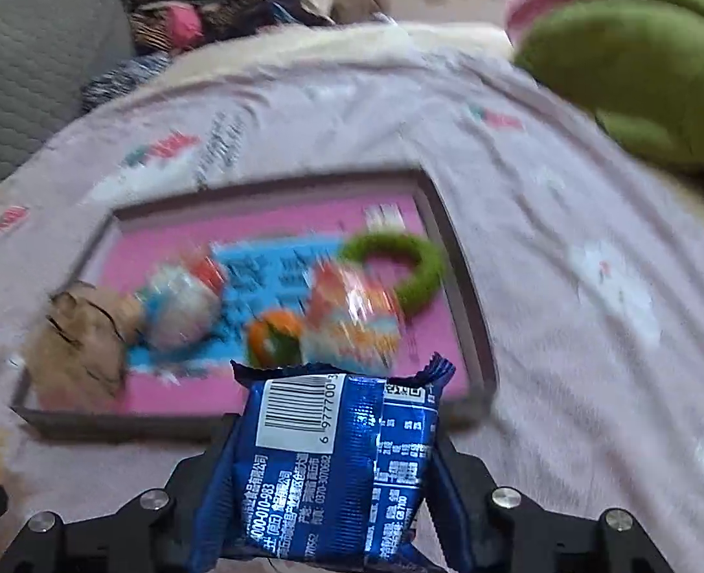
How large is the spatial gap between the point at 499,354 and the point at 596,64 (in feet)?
1.792

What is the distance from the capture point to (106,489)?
0.169m

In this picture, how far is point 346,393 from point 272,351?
0.111m

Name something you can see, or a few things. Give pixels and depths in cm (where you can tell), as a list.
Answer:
- brown bag (83,346): 19.6 cm
- blue foil snack packet (336,463): 8.9 cm
- green ring (401,262)

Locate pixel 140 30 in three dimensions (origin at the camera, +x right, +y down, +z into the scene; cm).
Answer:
(-86.4, -111.0, 125.3)

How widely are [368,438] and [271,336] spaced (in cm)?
12.2

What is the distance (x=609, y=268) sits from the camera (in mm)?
260

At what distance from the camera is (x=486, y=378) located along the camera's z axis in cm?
18.7

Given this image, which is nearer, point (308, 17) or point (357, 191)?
point (357, 191)

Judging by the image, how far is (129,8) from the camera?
1218mm

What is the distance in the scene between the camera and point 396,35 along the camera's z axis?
1042 millimetres

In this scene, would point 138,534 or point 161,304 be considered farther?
point 161,304

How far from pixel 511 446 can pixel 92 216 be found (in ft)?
1.504

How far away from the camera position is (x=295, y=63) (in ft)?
2.368

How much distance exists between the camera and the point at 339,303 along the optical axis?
190 millimetres

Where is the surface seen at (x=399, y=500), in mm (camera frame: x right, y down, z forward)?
(12, 50, 83)

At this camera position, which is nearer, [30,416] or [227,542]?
[227,542]

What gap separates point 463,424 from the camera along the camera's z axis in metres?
0.190
